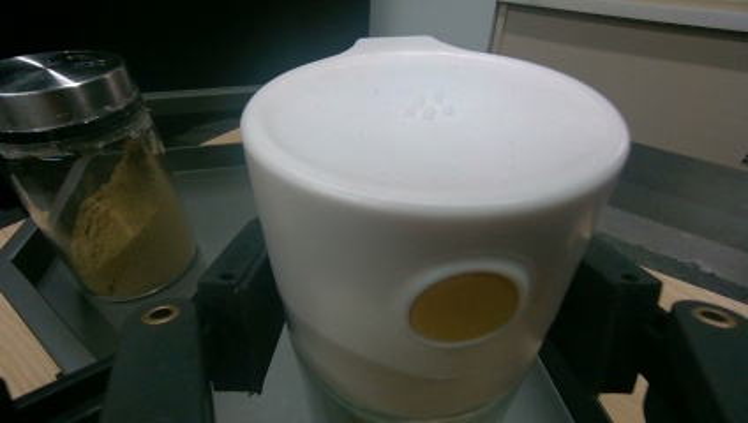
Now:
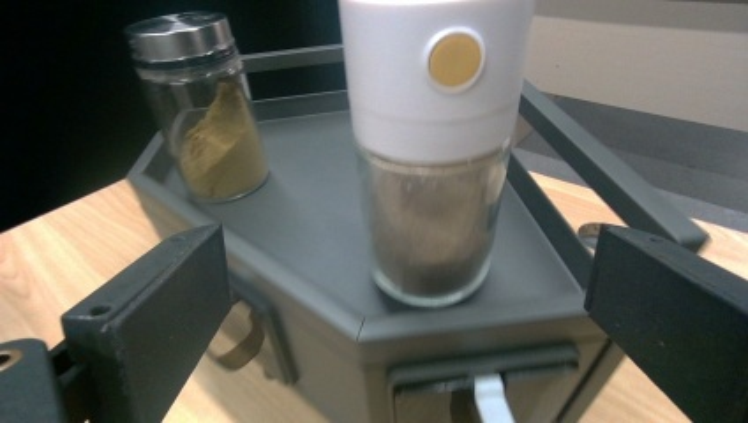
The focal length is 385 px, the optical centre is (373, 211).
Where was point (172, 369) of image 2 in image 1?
on the gripper
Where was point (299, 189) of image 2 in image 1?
hidden
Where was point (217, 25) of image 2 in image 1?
[111, 77]
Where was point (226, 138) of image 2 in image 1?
[133, 217]
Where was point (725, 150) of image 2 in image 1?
[685, 178]
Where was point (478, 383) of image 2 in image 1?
out of view
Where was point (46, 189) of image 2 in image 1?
out of view
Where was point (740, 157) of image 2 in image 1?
[697, 186]
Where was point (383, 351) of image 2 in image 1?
out of view
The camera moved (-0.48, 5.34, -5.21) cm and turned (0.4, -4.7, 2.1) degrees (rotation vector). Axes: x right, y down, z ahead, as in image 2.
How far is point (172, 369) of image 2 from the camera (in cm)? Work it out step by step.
In image 1: it moves with the camera, so can't triangulate
Depth: about 7.2 cm
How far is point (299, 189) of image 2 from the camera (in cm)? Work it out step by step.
In image 1: hidden, so can't triangulate
Depth: about 25.1 cm
